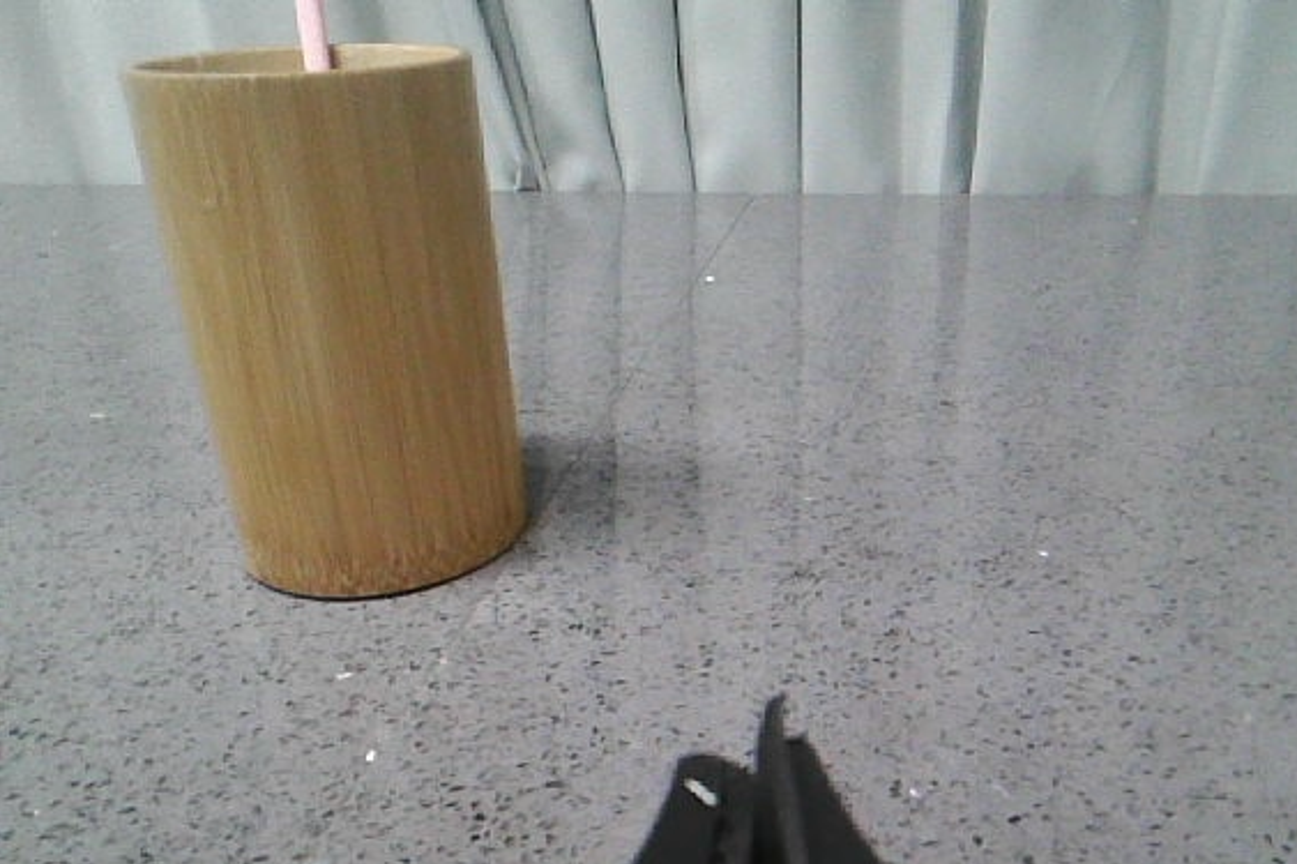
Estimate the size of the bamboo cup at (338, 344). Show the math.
Physical size ≈ 15.0 cm
Edges: (293, 49), (377, 593)
Apparent size = √((377 − 293)² + (593 − 49)²) = 550 px
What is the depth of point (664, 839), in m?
0.094
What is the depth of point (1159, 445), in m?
0.377
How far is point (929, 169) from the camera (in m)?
0.732
